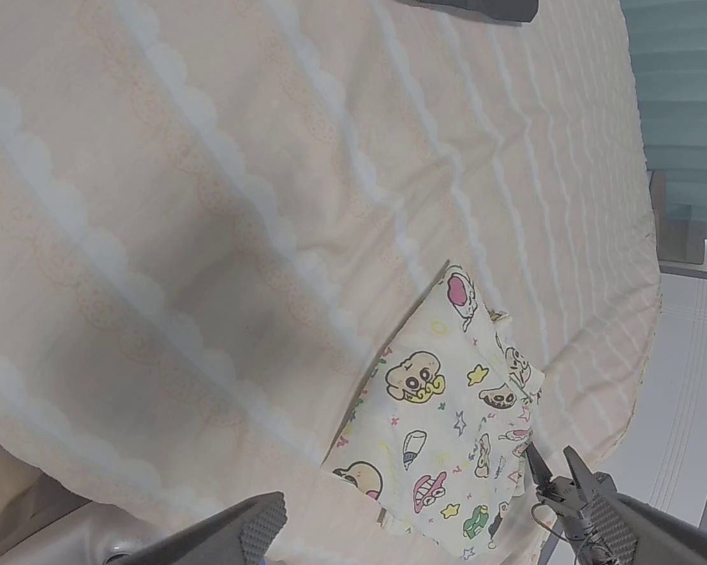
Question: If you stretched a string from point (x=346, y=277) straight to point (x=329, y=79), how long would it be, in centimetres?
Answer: Approximately 12.9cm.

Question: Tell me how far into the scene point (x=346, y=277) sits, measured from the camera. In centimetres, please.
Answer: Maybe 22.5cm.

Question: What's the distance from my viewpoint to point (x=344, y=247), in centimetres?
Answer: The depth is 22.2cm.

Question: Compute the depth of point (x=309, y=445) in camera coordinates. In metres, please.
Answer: Close to 0.214m.

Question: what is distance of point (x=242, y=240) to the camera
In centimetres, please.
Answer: About 18.3cm from the camera.

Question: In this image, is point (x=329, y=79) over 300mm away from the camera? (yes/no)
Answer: no

